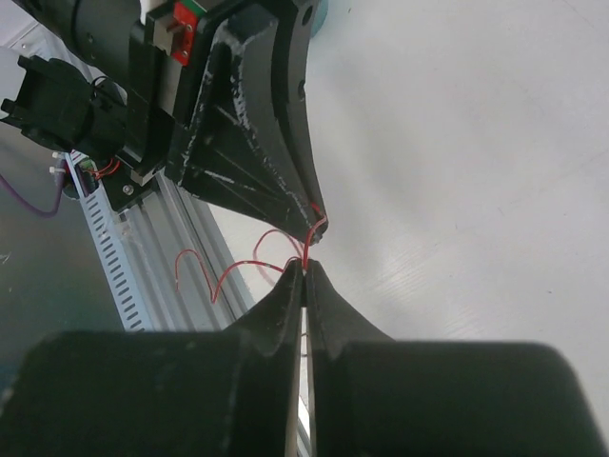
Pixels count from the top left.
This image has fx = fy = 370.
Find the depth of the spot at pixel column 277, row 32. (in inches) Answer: Maybe 5in.
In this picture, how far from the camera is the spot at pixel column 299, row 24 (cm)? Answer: That's 15cm.
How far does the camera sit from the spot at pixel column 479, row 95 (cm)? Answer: The spot at pixel column 479, row 95 sits about 39cm away.
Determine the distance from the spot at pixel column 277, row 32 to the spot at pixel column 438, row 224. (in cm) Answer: I'd say 29cm.
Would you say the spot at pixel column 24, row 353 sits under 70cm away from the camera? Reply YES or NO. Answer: YES
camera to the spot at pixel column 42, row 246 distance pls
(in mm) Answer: The spot at pixel column 42, row 246 sits about 523mm away.
